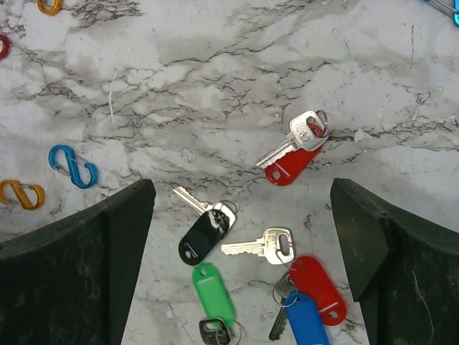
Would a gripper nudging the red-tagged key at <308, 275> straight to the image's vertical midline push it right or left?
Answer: Left
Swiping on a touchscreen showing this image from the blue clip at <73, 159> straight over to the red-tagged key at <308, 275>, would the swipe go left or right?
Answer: Right
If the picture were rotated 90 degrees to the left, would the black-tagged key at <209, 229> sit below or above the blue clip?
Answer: Above
